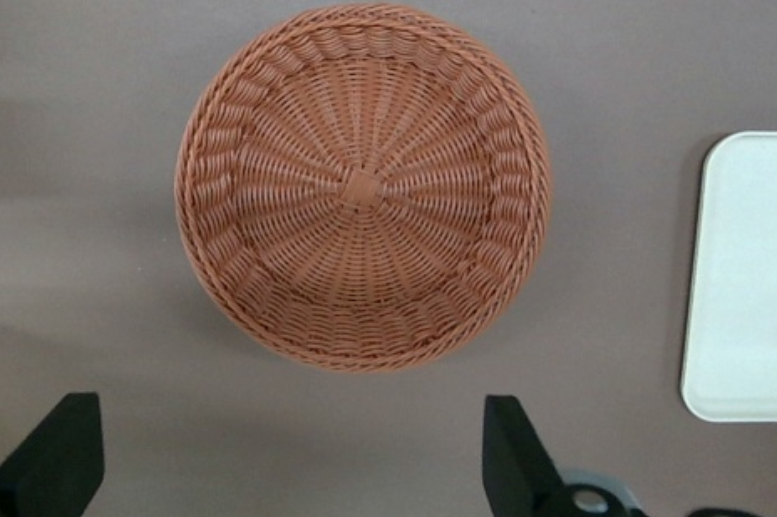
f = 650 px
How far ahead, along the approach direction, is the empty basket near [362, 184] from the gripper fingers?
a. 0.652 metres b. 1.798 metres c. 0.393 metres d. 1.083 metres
c
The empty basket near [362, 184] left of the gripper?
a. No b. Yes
a
